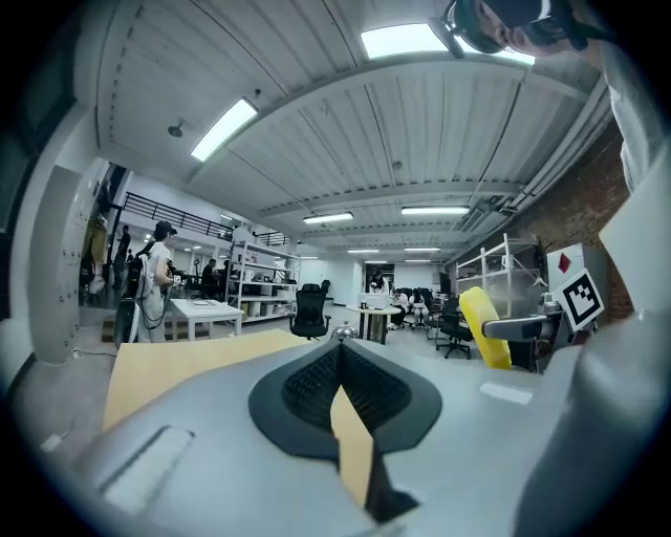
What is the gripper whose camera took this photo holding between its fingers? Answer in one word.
Nothing
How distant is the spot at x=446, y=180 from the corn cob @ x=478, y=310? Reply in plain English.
roughly 2.81m
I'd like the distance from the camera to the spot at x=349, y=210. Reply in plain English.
The depth is 3.56m.
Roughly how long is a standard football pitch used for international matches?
About 100 to 110 metres
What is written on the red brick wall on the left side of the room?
The brick wall is on the right side, and no writing can be made out on it.
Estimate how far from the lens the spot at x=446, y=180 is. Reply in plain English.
Somewhere near 2.09m.
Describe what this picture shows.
A fisheye view from a gripper looks across a large workshop-like office with shelves, tables, chairs and several people, with another gripper at the right next to a long yellow object.
